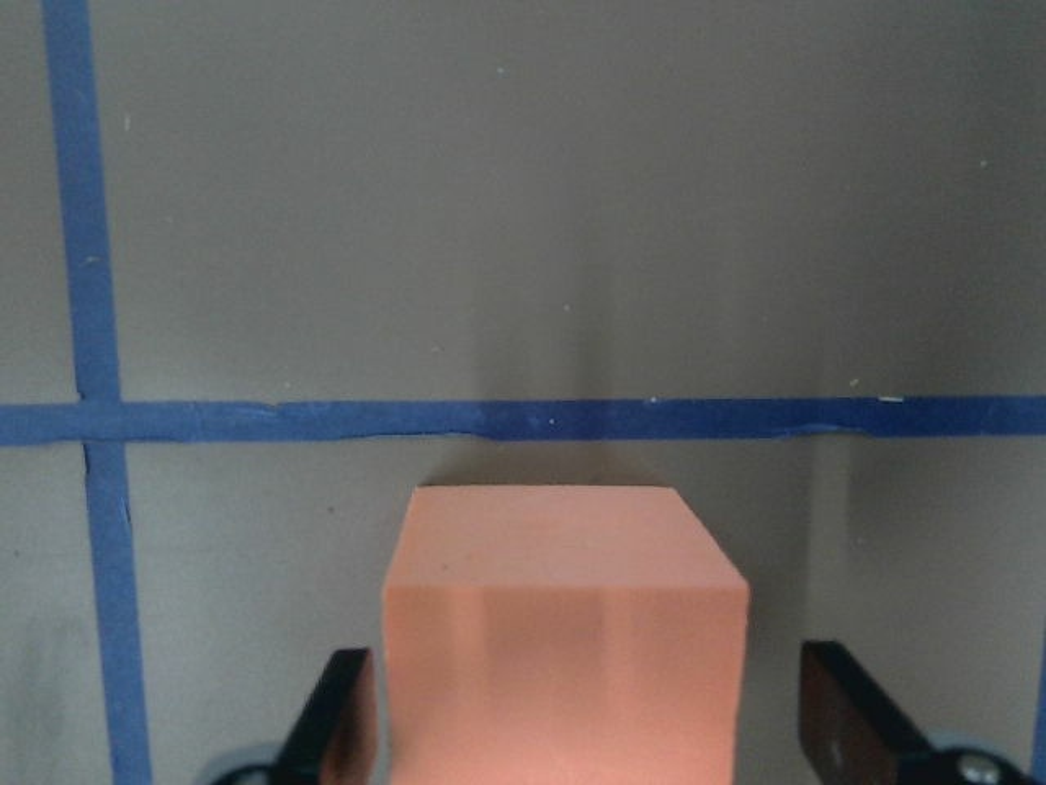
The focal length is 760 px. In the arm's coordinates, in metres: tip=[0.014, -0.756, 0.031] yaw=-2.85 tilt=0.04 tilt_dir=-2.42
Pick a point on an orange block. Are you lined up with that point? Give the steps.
Orange block: pixel (564, 620)
Where the gripper would land: (582, 668)
Offset right in the picture ≈ -0.005 m
Offset up in the picture ≈ 0.024 m
Picture right, in the arm's axes = (cos(yaw), sin(yaw)) = (cos(-2.85), sin(-2.85)) = (-0.958, -0.287)
Picture up, in the arm's axes = (-sin(yaw), cos(yaw)) = (0.287, -0.958)
Move = offset right · picture right + offset up · picture up = -0.005 · (-0.958, -0.287) + 0.024 · (0.287, -0.958) = (0.012, -0.022) m
Goal = tip + move = (0.014, -0.756) + (0.012, -0.022) = (0.026, -0.778) m
Length of the move = √(0.012² + (-0.022)²) = 0.025 m
Lined up (within 0.02 m)? 0.025 ≥ 0.02, so no
